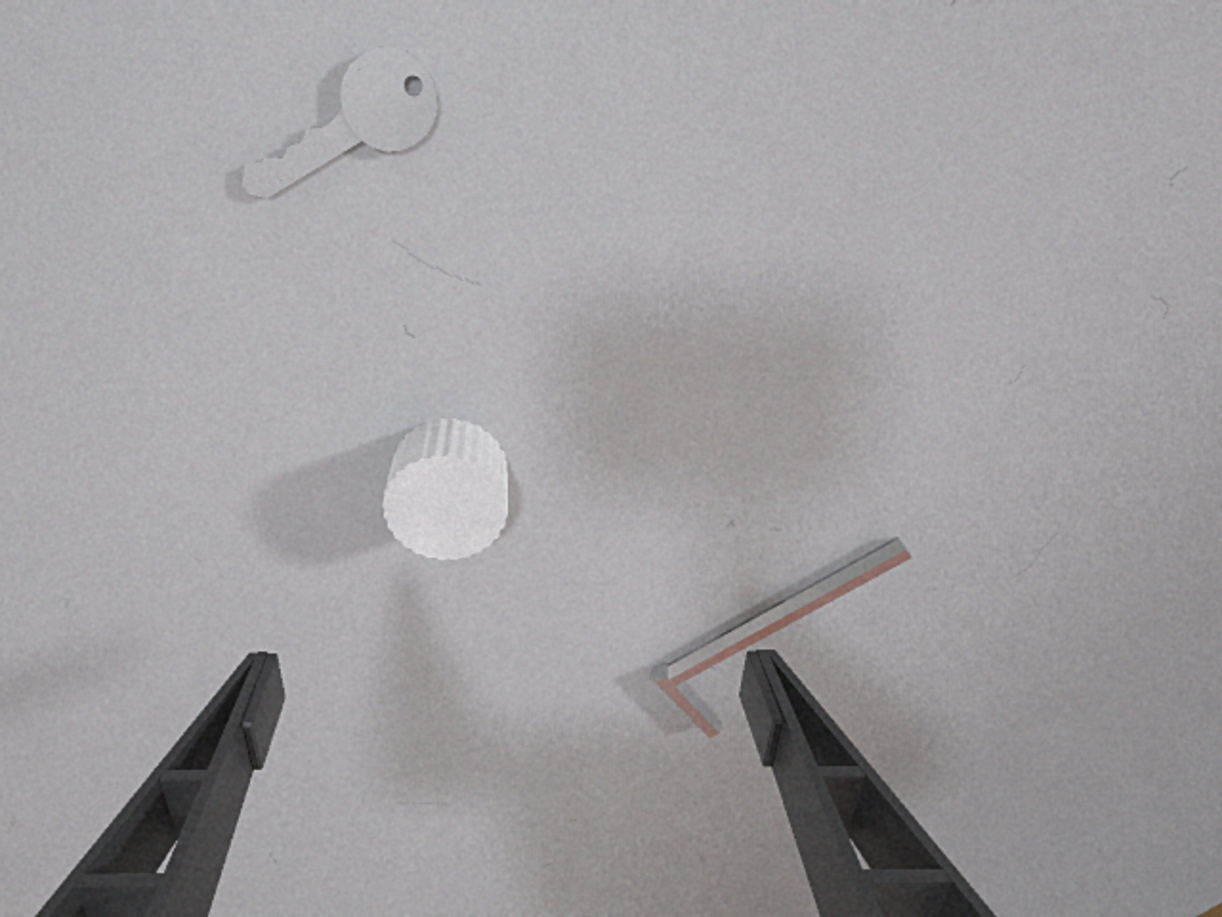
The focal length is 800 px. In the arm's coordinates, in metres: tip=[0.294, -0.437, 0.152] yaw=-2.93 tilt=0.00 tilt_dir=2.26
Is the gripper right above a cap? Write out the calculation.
Cap: pixel (447, 490)
Going straight down, the gripper lands at: (510, 459)
Gap right in the picture ≈ -0.016 m
Gap up in the picture ≈ 0.003 m
Picture right, in the arm's axes = (cos(yaw), sin(yaw)) = (cos(-2.93), sin(-2.93)) = (-0.978, -0.210)
Picture up, in the arm's axes = (-sin(yaw), cos(yaw)) = (0.210, -0.978)
Move = gap right × picture right + gap up × picture up = -0.016 × (-0.978, -0.210) + 0.003 × (0.210, -0.978) = (0.016, 0.000) m
Goal = tip + move = (0.294, -0.437) + (0.016, 0.000) = (0.310, -0.437) m
Length of the move = √(0.016² + 0.000²) = 0.016 m
Lined up (within 0.02 m)? 0.016 < 0.02, so yes
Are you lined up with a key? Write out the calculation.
Key: pixel (359, 119)
Going straight down, the gripper lands at: (510, 459)
Gap right in the picture ≈ -0.032 m
Gap up in the picture ≈ 0.085 m
Picture right, in the arm's axes = (cos(yaw), sin(yaw)) = (cos(-2.93), sin(-2.93)) = (-0.978, -0.210)
Picture up, in the arm's axes = (-sin(yaw), cos(yaw)) = (0.210, -0.978)
Move = gap right × picture right + gap up × picture up = -0.032 × (-0.978, -0.210) + 0.085 × (0.210, -0.978) = (0.049, -0.076) m
Goal = tip + move = (0.294, -0.437) + (0.049, -0.076) = (0.343, -0.513) m
Length of the move = √(0.049² + (-0.076)²) = 0.090 m
Lined up (within 0.02 m)? 0.090 ≥ 0.02, so no
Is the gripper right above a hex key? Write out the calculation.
Hex key: pixel (766, 627)
Going straight down, the gripper lands at: (510, 459)
Gap right in the picture ≈ 0.075 m
Gap up in the picture ≈ -0.053 m
Picture right, in the arm's axes = (cos(yaw), sin(yaw)) = (cos(-2.93), sin(-2.93)) = (-0.978, -0.210)
Picture up, in the arm's axes = (-sin(yaw), cos(yaw)) = (0.210, -0.978)
Move = gap right × picture right + gap up × picture up = 0.075 × (-0.978, -0.210) + (-0.053) × (0.210, -0.978) = (-0.084, 0.036) m
Goal = tip + move = (0.294, -0.437) + (-0.084, 0.036) = (0.210, -0.401) m
Length of the move = √((-0.084)² + 0.036²) = 0.091 m
Lined up (within 0.02 m)? 0.091 ≥ 0.02, so no
